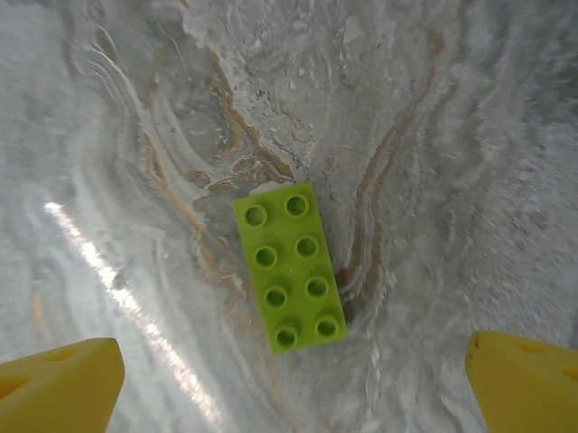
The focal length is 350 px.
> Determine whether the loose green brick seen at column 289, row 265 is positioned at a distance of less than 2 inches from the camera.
no
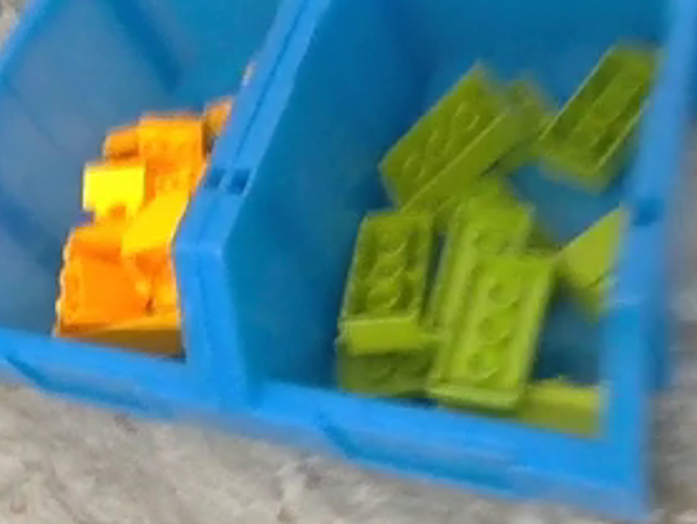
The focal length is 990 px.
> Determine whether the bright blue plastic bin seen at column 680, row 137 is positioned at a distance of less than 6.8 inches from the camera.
no
